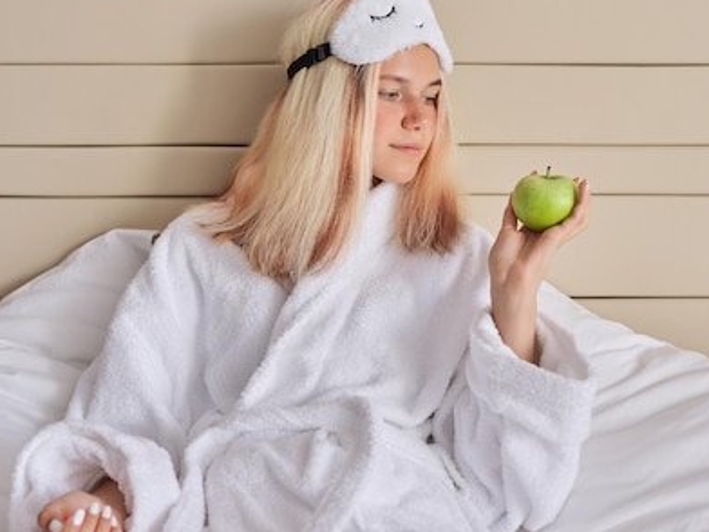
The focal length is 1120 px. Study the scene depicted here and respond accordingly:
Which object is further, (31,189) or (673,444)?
(31,189)

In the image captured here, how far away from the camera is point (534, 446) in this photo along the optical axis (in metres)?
1.39

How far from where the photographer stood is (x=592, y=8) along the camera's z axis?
1.75m

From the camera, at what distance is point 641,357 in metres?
1.64

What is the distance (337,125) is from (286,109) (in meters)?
0.10

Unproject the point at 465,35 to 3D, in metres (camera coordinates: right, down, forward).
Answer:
(0.18, -0.37, 1.76)

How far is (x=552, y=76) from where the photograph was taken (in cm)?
176

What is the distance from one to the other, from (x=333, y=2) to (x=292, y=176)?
26 centimetres

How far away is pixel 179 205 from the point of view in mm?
1800

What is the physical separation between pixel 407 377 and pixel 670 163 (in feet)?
1.93

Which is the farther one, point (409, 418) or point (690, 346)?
point (690, 346)

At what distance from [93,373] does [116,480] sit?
254 millimetres

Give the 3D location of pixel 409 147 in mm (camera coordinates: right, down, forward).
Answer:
(79, -168, 1587)

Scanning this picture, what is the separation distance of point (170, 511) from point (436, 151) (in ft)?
2.11

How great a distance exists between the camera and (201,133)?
1782 mm

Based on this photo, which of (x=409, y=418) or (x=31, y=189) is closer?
(x=409, y=418)

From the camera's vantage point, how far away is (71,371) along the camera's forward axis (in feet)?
5.48

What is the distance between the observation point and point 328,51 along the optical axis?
63.0 inches

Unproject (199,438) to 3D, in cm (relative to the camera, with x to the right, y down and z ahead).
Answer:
(-20, 22, 145)

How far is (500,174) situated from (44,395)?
2.51ft

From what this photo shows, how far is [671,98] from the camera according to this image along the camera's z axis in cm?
176
